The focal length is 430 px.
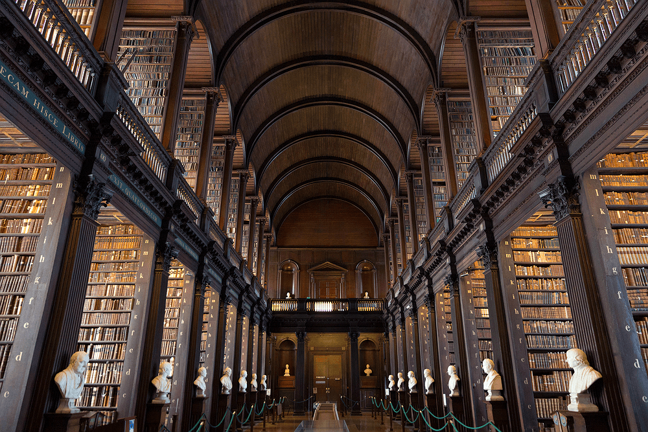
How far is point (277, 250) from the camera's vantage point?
23.7 m

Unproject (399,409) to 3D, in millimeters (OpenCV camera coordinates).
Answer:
(2357, 6048, 13367)

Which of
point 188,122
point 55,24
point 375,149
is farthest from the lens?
point 375,149

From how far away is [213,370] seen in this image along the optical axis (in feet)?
33.2

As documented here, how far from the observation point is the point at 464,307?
28.6 ft

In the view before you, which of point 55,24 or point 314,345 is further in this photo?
point 314,345

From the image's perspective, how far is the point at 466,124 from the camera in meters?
10.5

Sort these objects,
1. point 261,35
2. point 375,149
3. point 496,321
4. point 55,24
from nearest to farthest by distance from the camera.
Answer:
1. point 55,24
2. point 496,321
3. point 261,35
4. point 375,149

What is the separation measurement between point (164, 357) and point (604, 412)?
25.1ft

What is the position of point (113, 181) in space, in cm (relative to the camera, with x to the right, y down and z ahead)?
(-277, -45, 564)

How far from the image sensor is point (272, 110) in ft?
51.9

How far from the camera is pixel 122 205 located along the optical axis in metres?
6.01

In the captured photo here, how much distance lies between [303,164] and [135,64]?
12.6m

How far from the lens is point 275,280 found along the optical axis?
75.5 ft

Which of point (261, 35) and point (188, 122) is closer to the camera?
point (188, 122)

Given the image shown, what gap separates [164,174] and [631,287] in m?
6.87

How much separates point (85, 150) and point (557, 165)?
5598mm

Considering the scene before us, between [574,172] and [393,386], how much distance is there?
44.2 feet

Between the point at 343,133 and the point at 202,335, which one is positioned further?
the point at 343,133

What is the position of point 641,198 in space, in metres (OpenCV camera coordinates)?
(3.87, -0.21, 5.23)

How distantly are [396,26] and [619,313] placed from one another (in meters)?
9.57

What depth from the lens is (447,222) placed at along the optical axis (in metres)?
9.45

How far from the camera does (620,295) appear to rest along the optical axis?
13.8ft
